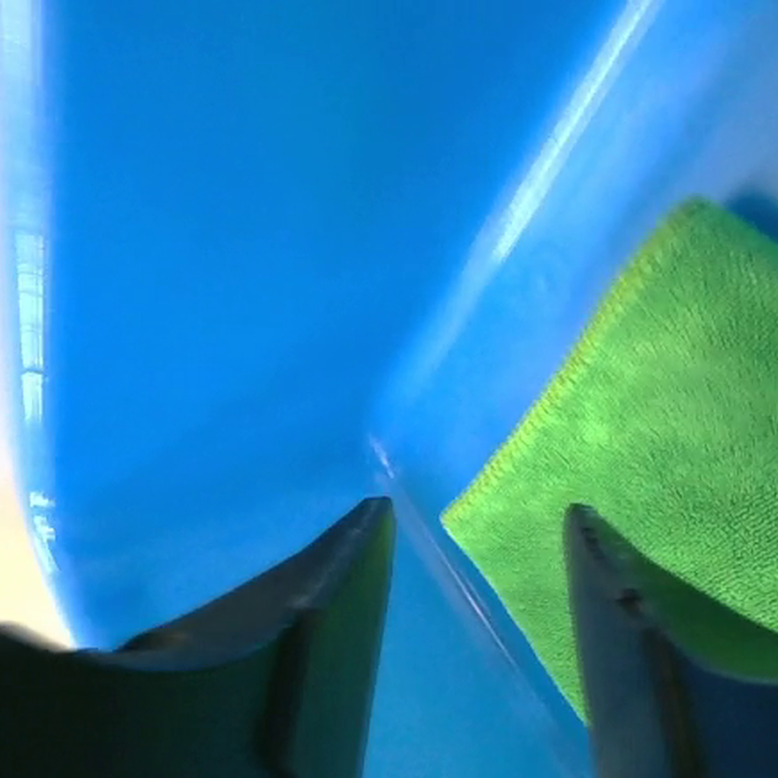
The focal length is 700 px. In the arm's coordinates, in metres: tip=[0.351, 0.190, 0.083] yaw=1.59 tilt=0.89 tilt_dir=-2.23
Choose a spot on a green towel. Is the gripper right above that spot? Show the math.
Green towel: pixel (759, 436)
Going straight down, the gripper lands at: (613, 461)
Offset right in the picture ≈ 0.037 m
Offset up in the picture ≈ 0.016 m
Picture right, in the arm's axes = (cos(yaw), sin(yaw)) = (cos(1.59), sin(1.59)) = (-0.019, 1.000)
Picture up, in the arm's axes = (-sin(yaw), cos(yaw)) = (-1.000, -0.019)
Move = offset right × picture right + offset up × picture up = 0.037 × (-0.019, 1.000) + 0.016 × (-1.000, -0.019) = (-0.017, 0.037) m
Goal = tip + move = (0.351, 0.190) + (-0.017, 0.037) = (0.334, 0.227) m
Distance to move = √((-0.017)² + 0.037²) = 0.041 m
Lined up (within 0.02 m)? 0.041 ≥ 0.02, so no
